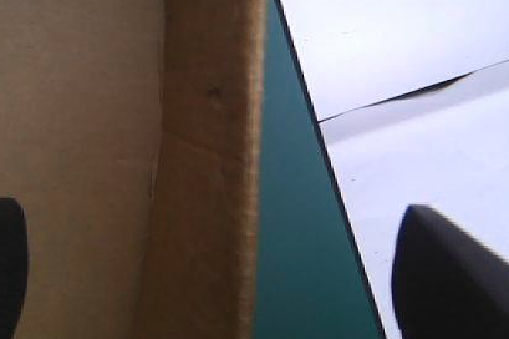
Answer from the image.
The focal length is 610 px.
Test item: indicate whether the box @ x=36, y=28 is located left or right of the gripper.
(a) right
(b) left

(b) left

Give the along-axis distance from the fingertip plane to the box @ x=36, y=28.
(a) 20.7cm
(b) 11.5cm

(b) 11.5cm

